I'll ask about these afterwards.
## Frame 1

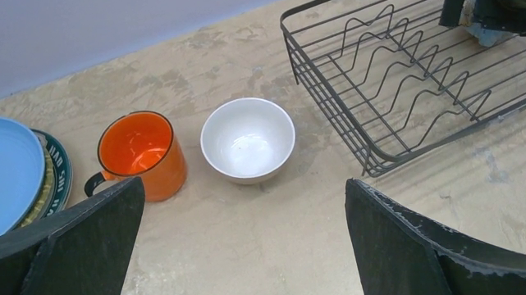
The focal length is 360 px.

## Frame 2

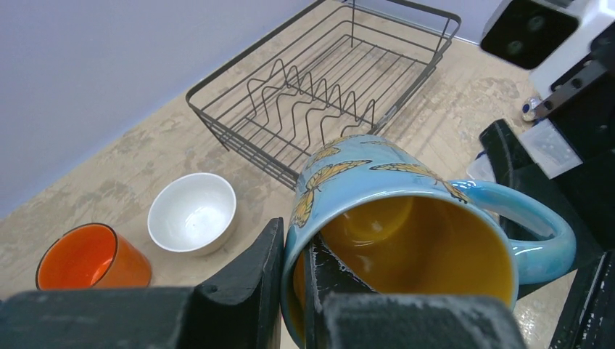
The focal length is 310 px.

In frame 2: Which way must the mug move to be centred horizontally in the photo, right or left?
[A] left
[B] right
[A] left
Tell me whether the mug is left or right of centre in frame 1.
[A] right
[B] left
[B] left
